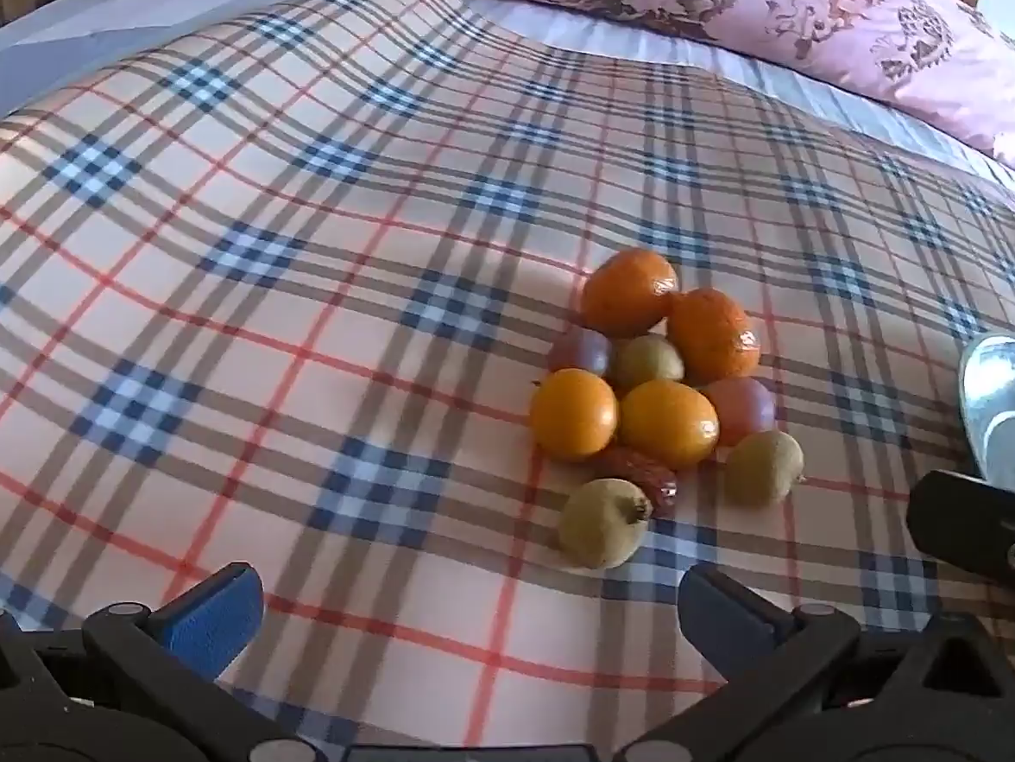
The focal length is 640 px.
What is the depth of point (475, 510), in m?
0.215
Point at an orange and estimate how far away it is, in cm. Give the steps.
Pixel: (670, 419)
Opposite edges: (651, 458), (688, 386)
Apparent span = √((688 - 651)² + (458 - 386)²) = 81 px
Real span ≈ 3.0 cm
Depth = focal length × real span / apparent span = 640 × 3.0 / 81 = 23.7 cm
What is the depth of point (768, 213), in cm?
37.0
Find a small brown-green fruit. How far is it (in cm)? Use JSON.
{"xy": [765, 462], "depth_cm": 21.4}
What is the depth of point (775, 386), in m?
0.267
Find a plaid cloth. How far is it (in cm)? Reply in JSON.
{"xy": [248, 295], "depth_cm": 26.6}
